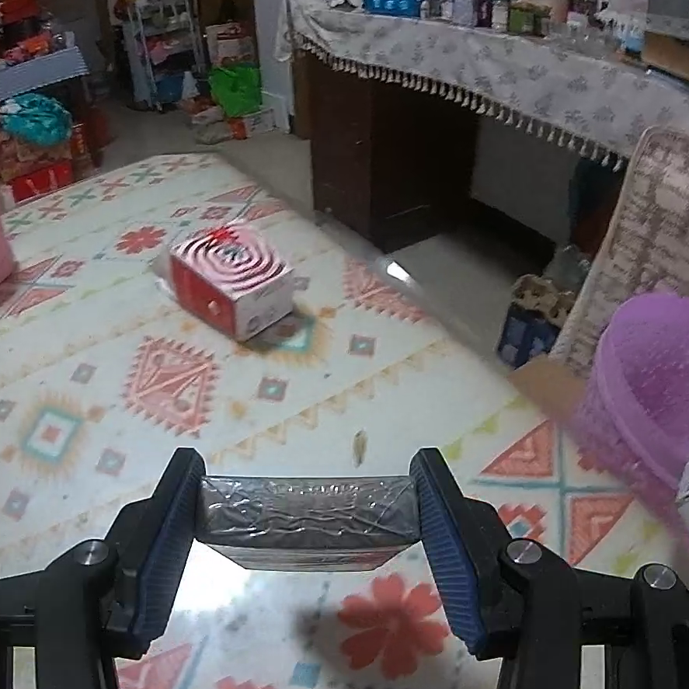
Find the red swirl-top box. Give the pixel, then the depth in centimetres. Answer in JSON.
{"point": [231, 281], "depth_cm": 32.4}
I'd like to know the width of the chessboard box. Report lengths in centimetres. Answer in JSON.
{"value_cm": null}
Find any worktop. Give the pixel, then the depth in centimetres. Answer in JSON.
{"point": [40, 440], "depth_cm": 28.3}
